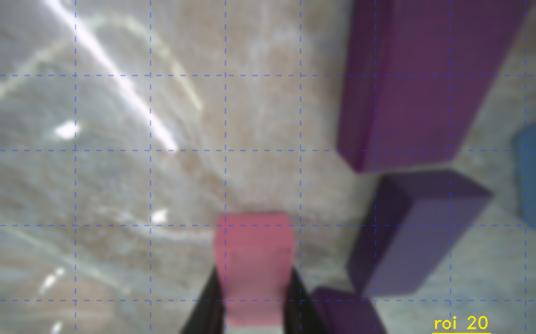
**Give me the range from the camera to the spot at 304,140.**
~6.5 cm

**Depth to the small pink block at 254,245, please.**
~6.7 cm

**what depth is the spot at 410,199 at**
~6.1 cm

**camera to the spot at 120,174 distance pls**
~6.6 cm

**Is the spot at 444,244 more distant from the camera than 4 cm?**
Yep

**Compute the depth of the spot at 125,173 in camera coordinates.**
~6.6 cm

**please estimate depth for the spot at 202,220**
~8.0 cm

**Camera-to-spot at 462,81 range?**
~4.3 cm

